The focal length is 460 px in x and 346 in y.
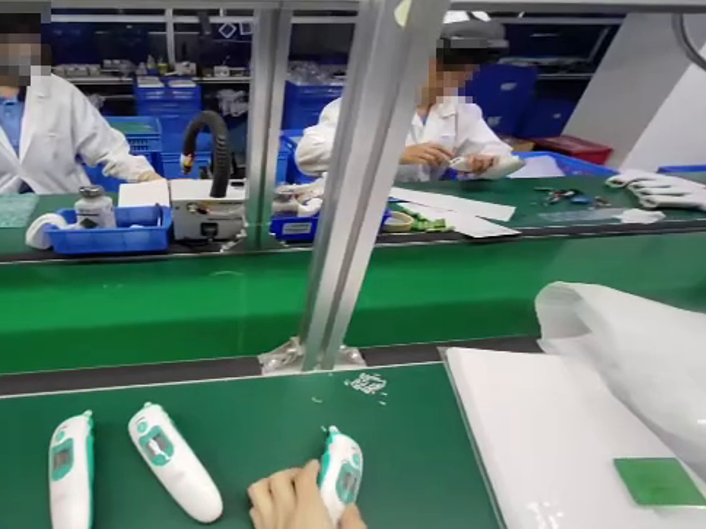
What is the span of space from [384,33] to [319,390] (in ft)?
1.420

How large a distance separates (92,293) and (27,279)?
15.1cm

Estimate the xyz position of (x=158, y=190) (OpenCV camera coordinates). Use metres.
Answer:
(-0.401, -0.210, 0.901)

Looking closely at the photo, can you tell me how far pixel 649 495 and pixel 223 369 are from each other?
41.3cm

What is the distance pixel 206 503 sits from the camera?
339mm

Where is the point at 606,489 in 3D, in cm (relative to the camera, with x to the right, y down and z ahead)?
(21.2, 26.3, 46.1)

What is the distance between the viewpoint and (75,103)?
3.456 feet

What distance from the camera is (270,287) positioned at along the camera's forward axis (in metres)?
0.904

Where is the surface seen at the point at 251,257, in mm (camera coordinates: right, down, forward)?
(-187, -18, 837)

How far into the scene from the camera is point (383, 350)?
1.913 ft

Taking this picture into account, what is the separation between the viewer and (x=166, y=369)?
1.748 ft

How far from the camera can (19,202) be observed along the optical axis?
0.901 m

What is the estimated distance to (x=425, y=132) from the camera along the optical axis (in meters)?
1.345

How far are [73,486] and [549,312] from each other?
0.607m

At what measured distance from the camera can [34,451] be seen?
1.175ft

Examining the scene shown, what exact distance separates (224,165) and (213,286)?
0.318 meters

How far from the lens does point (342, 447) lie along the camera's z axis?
408 mm
